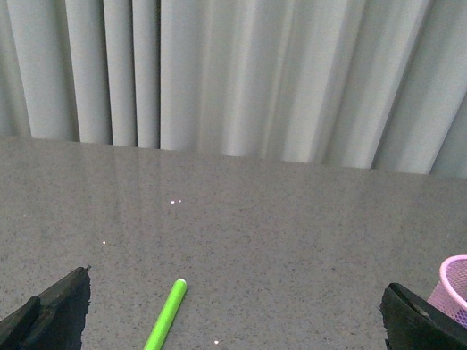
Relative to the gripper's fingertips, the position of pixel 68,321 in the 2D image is lower.
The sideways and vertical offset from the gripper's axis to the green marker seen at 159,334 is 0.051 m to the left and 0.212 m down.
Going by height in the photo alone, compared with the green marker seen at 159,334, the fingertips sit higher.
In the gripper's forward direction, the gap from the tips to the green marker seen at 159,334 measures 0.161 m.
